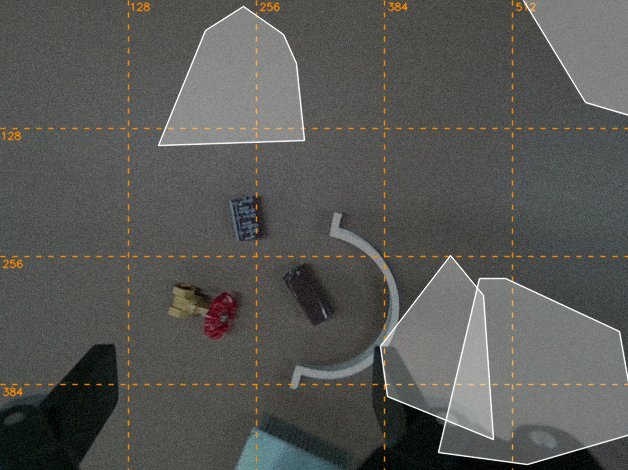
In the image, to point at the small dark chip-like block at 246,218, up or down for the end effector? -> Up.
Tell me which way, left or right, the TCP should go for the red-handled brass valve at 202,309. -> Left.
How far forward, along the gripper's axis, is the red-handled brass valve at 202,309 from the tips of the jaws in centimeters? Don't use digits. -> Thirty-one centimetres.
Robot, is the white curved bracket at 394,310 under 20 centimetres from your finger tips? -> No.
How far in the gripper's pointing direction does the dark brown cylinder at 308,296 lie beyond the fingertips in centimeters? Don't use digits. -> Twenty-nine centimetres.
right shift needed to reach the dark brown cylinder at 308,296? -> Yes.
